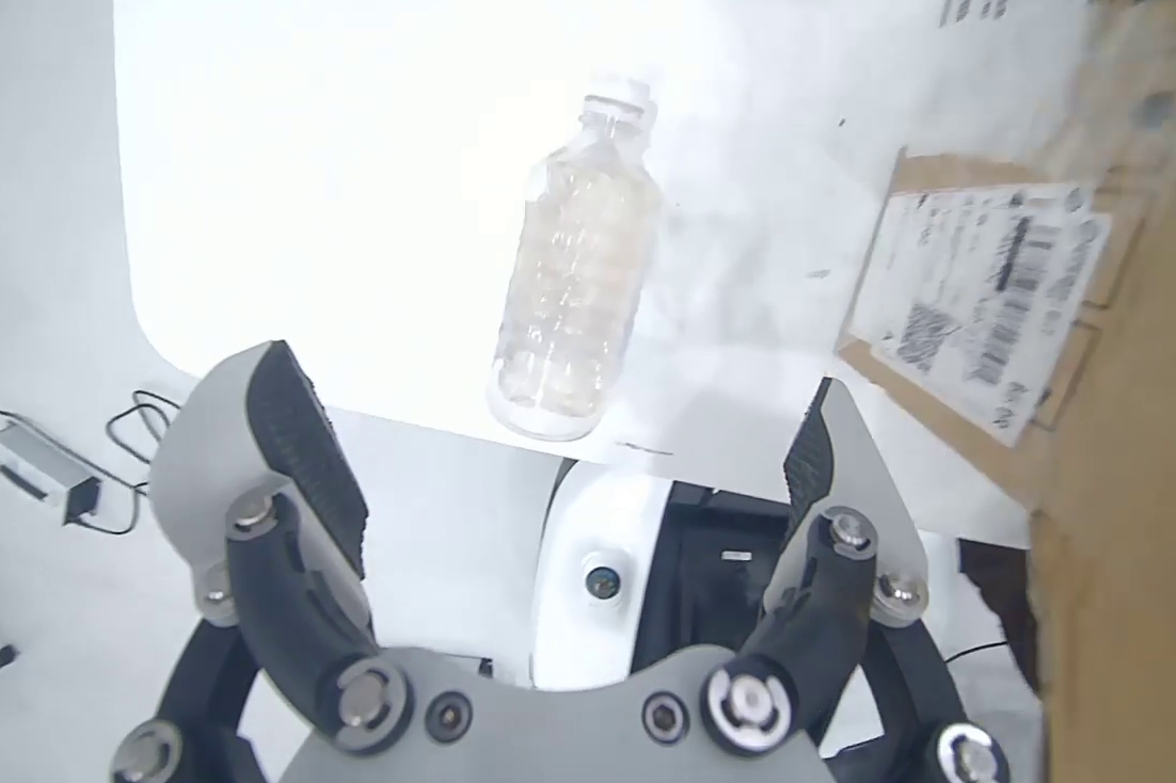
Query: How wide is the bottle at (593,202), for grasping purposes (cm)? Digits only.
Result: 7.5
